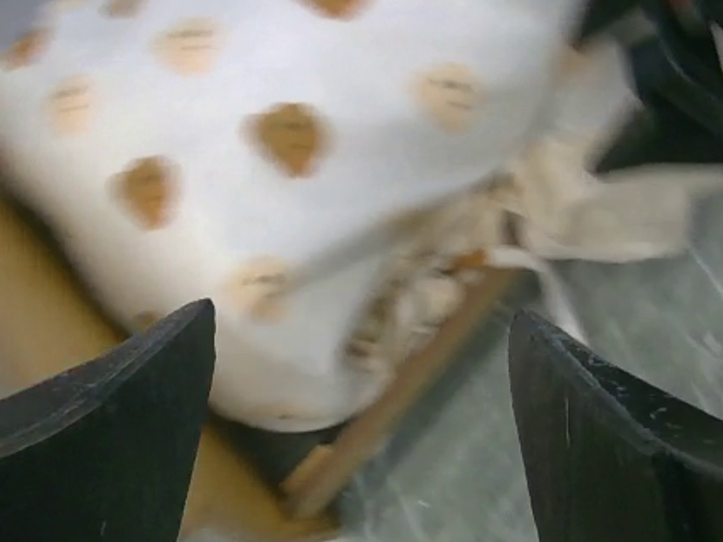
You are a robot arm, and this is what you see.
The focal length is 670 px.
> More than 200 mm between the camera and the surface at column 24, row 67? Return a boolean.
true
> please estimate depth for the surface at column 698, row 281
451 mm
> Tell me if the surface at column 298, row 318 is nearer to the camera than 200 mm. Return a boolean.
false
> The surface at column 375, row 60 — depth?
333 mm
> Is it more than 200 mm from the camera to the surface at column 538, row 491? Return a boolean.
false
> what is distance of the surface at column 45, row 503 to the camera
79 mm
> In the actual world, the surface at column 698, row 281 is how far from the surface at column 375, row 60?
280 mm
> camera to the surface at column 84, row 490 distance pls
88 mm
